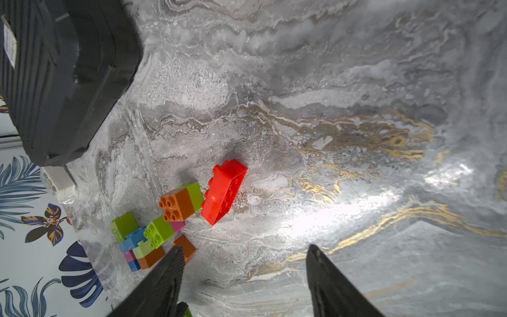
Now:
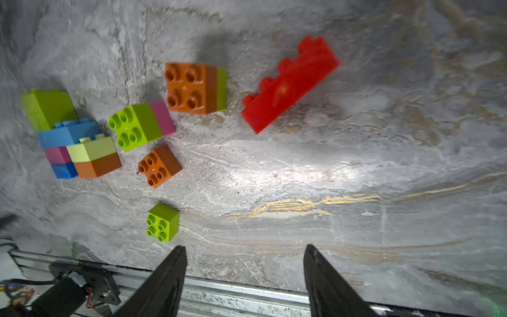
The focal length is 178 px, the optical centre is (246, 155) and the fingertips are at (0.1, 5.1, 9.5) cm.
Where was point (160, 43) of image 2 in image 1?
[164, 176]
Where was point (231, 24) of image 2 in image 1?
[191, 158]
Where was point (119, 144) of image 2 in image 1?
[151, 246]
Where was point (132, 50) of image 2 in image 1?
[153, 182]
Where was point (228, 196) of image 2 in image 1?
[227, 266]
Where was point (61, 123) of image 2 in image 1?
[128, 235]
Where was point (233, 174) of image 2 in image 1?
[224, 248]
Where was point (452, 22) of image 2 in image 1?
[293, 127]
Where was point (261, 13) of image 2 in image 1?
[202, 149]
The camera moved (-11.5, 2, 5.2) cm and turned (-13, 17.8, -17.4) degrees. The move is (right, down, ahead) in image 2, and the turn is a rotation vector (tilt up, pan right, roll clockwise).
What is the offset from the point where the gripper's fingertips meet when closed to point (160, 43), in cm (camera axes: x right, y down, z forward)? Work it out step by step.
Match in image 1: (164, 176)
Lens distortion: small
Without the rotation = (164, 176) rotated by (13, -17.8, 17.4) degrees = (84, 94)
Shift in x = 84 - 160 = -76 px
Pixels from centre = 84 - 246 = -162 px
Depth = (focal length * move right - pixels from centre * move ahead) / shift = (178 * (-11.5) - (-162) * 5.2) / (-76) = (-2047 - (-842.4)) / (-76) = -1204.6 / (-76) = 15.8 cm
Right of the camera: about -7.7 cm
Down from the camera: about -9.2 cm
Offset = (right, down, depth) - fingertips = (-7.7, -9.2, 15.8) - (0.1, 5.1, 9.5) = (-7.8, -14.3, 6.3) cm
Between the fingers? no
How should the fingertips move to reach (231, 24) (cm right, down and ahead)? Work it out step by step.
Match in image 1: (191, 158)
Lens distortion: small
Without the rotation = (191, 158) rotated by (13, -17.8, 17.4) degrees = (128, 84)
Shift in x = 128 - 231 = -103 px
Pixels from centre = 128 - 246 = -118 px
Depth = (focal length * move right - pixels from centre * move ahead) / shift = (178 * (-11.5) - (-118) * 5.2) / (-103) = (-2047 - (-613.6)) / (-103) = -1433.4 / (-103) = 13.9 cm
Right of the camera: about -1.2 cm
Down from the camera: about -9.5 cm
Offset = (right, down, depth) - fingertips = (-1.2, -9.5, 13.9) - (0.1, 5.1, 9.5) = (-1.3, -14.6, 4.4) cm
Between the fingers? no
